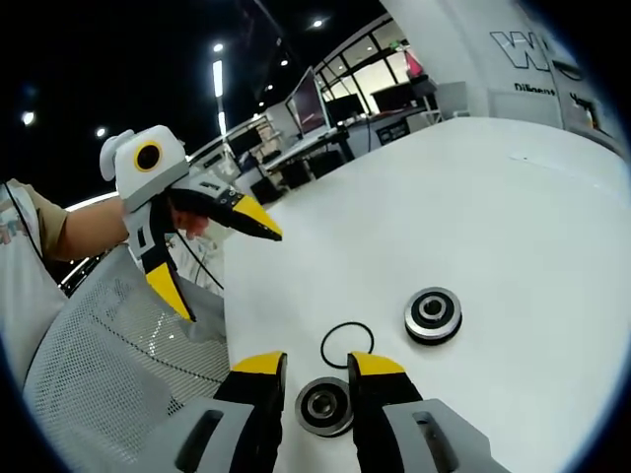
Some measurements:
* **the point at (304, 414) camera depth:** 10.1 centimetres
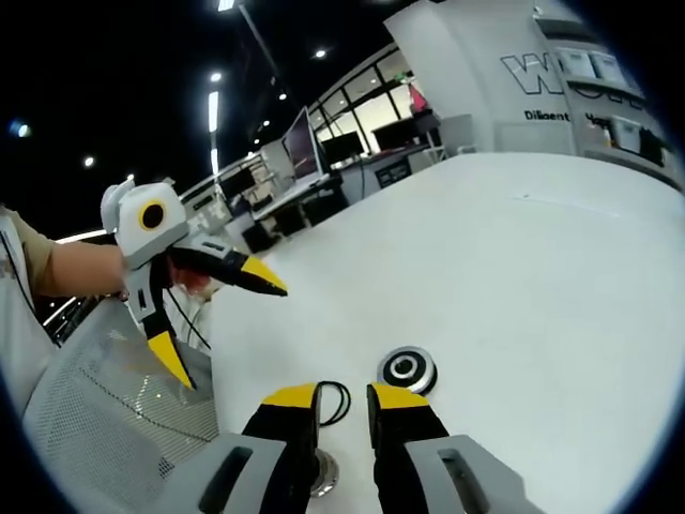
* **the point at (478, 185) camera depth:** 44.8 centimetres
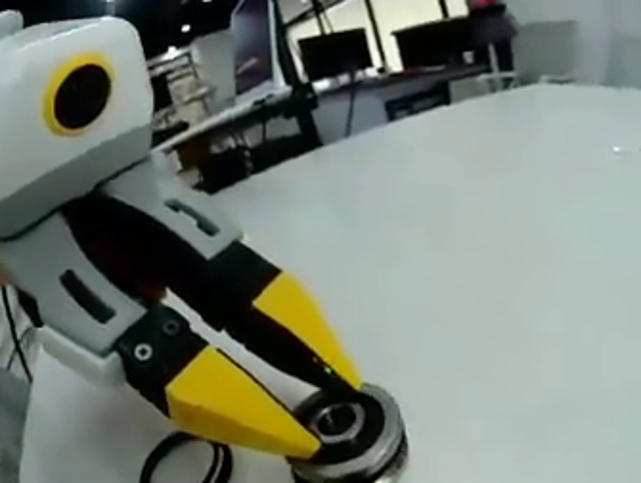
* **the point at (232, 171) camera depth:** 302.6 centimetres
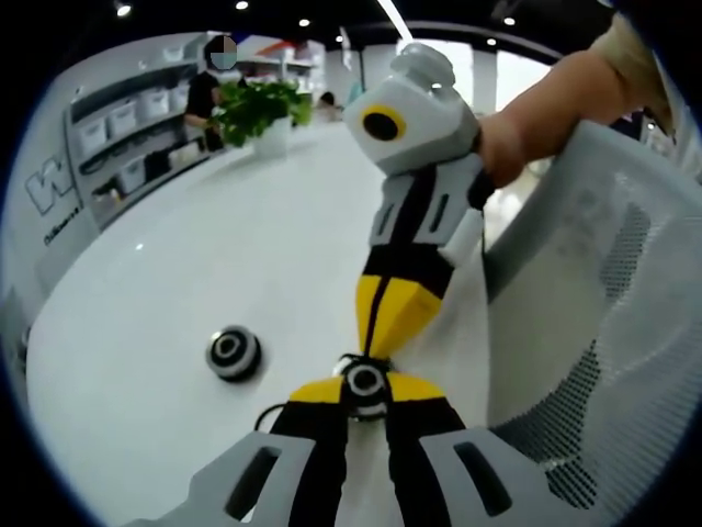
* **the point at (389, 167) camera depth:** 15.7 centimetres
